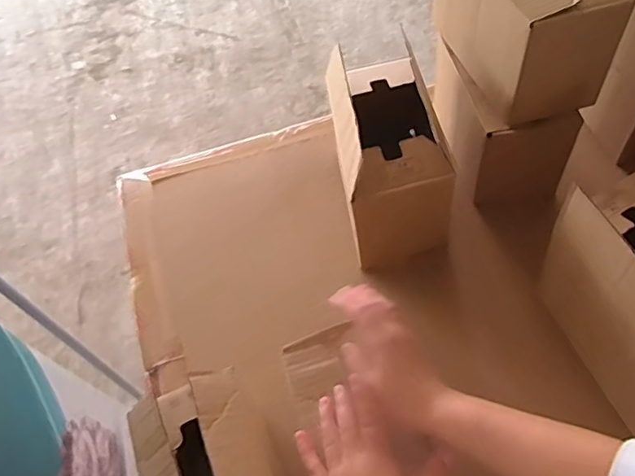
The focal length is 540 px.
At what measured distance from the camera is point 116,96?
7.690 ft

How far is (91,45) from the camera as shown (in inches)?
103.45

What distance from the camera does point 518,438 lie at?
0.41 metres

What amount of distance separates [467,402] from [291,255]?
0.43m

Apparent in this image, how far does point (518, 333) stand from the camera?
0.65 m

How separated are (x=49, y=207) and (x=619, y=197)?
1.94 meters

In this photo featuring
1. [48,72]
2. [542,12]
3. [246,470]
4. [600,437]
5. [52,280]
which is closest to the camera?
[600,437]

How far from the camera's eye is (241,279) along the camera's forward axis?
802 millimetres

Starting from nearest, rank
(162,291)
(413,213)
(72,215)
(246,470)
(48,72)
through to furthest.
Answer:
(246,470) < (413,213) < (162,291) < (72,215) < (48,72)

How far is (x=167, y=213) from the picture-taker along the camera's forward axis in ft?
2.81

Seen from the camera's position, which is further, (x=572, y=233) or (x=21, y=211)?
(x=21, y=211)

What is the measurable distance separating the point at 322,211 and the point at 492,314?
31.0 cm

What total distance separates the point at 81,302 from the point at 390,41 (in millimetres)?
1558

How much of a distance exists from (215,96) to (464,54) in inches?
67.06

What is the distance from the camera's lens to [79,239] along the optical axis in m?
1.96

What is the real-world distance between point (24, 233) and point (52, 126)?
533 millimetres

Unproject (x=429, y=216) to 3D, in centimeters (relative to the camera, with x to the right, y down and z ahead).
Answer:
(14.2, -2.7, 66.8)

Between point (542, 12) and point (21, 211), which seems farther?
point (21, 211)

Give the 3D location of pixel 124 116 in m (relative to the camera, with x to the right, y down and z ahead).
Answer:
(-0.740, -0.480, 2.279)

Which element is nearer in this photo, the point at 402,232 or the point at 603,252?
the point at 603,252

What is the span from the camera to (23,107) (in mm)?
2407

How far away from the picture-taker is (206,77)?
2364 mm

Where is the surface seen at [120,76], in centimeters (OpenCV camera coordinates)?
(-80.4, -68.0, 243.0)
